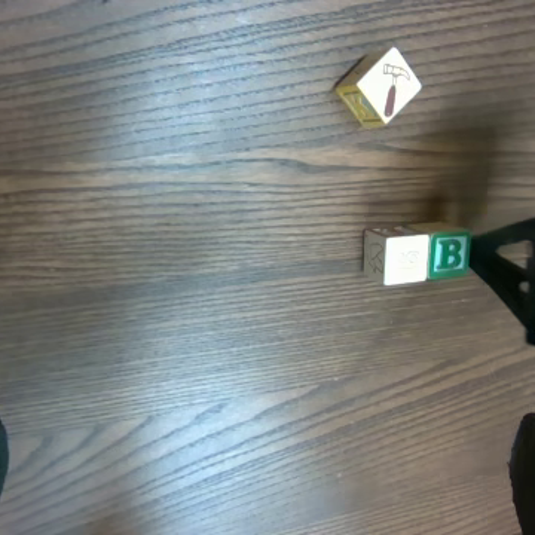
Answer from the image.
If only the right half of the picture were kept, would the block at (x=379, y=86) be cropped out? no
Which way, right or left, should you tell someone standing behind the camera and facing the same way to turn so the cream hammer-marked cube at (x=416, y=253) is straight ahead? right
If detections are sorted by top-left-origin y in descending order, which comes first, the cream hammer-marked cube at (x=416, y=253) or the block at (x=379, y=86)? the cream hammer-marked cube
